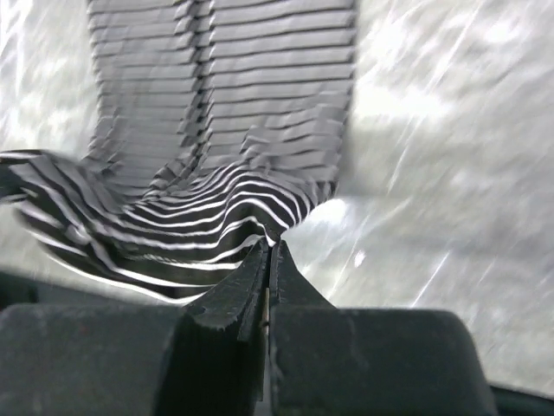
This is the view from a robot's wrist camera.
**Question:** quick check: point x=452, y=82 or point x=267, y=65 closer to cam?
**Answer:** It looks like point x=452, y=82 is nearer.

**Question:** Point x=396, y=276 is how far from the camera?
**Answer:** Its depth is about 8.8 inches.

**Question:** Depth of point x=293, y=207 from the viewer?
**Answer:** Maybe 7.6 inches.

**Question:** Depth to point x=440, y=175, please.
**Answer:** That's 7.9 inches.

**Question:** distance camera point x=436, y=226
**Answer:** The depth is 8.2 inches.

**Question:** Please report the distance between the lens and point x=204, y=107.
**Answer:** Roughly 9.7 inches from the viewpoint.

